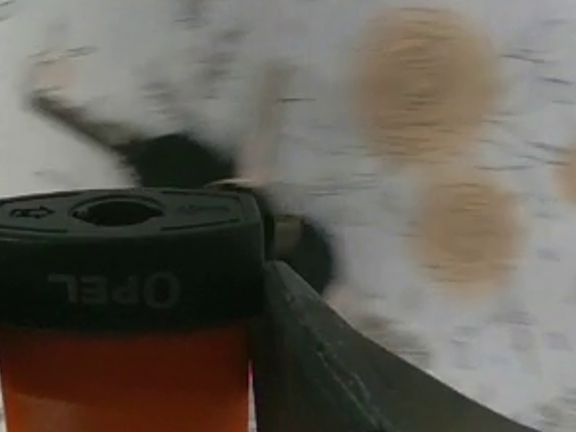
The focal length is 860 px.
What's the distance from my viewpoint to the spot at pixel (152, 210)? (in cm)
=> 14.0 cm.
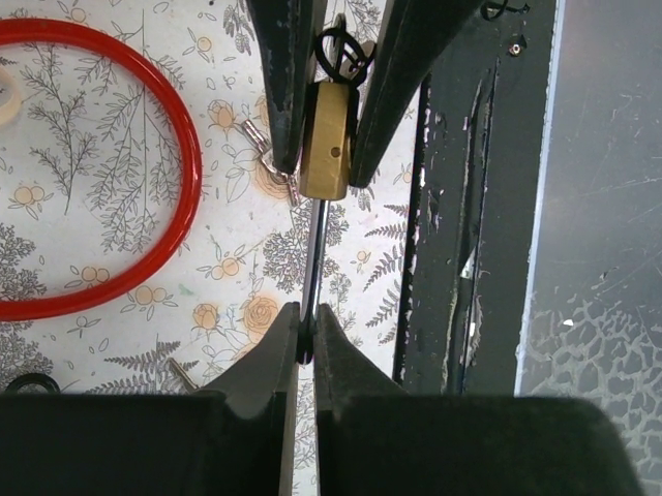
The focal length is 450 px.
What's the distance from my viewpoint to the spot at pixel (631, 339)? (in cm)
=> 46.9 cm.
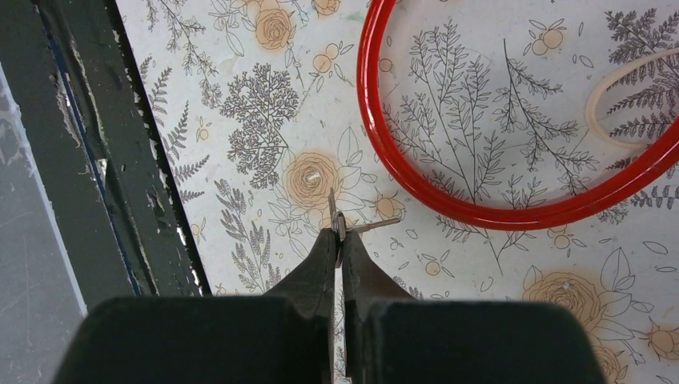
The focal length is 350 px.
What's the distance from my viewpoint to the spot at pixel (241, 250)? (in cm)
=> 25.7 cm.
